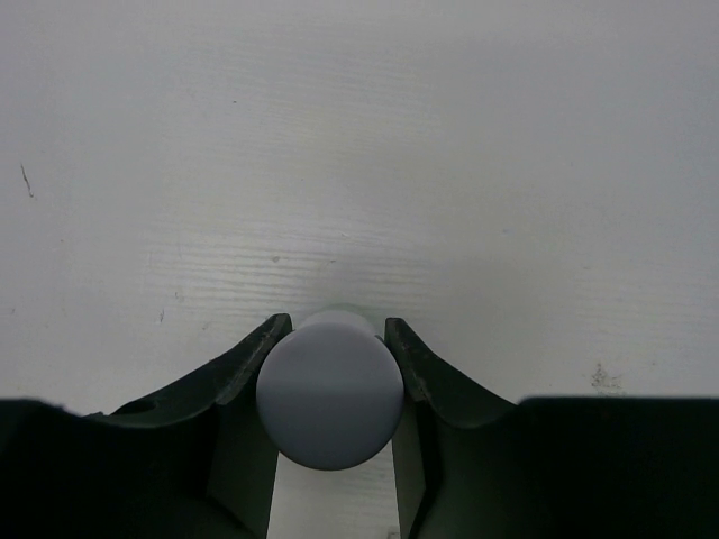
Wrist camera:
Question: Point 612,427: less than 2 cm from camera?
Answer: no

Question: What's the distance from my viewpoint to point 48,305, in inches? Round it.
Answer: 8 in

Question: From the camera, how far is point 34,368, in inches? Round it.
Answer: 8 in

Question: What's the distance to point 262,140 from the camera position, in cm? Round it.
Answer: 21 cm

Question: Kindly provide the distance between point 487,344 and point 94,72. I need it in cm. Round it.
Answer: 23 cm

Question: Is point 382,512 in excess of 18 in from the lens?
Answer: no

